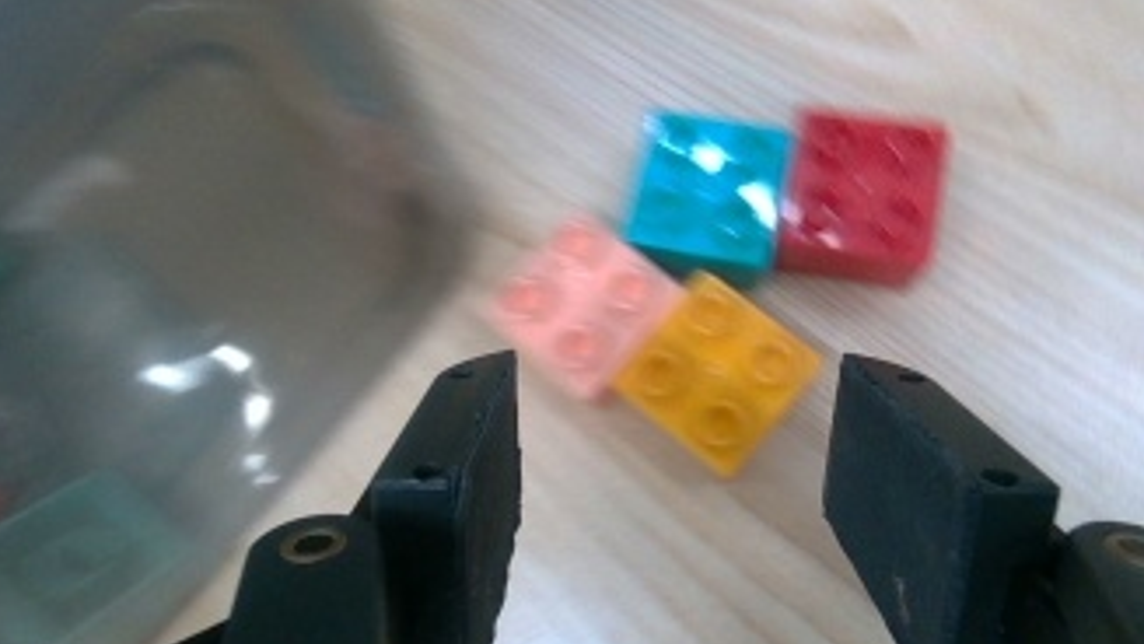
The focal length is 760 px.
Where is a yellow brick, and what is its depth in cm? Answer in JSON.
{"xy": [722, 369], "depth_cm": 15.7}
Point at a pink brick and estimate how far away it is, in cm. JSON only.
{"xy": [582, 302], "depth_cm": 16.4}
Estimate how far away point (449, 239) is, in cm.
19.2
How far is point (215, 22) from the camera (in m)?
0.213
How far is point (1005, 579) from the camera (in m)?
0.074
